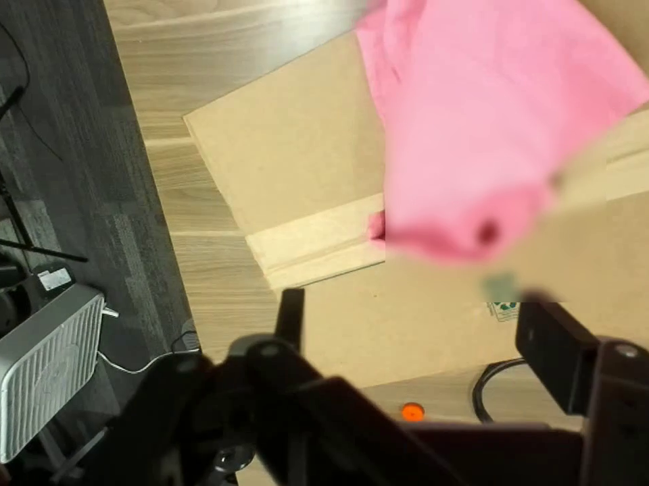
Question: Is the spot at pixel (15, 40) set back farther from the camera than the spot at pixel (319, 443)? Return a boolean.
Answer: True

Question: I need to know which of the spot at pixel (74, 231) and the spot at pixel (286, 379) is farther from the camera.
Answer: The spot at pixel (74, 231).

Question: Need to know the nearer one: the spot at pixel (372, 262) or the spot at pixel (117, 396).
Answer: The spot at pixel (372, 262).

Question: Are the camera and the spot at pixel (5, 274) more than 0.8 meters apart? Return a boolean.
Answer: True

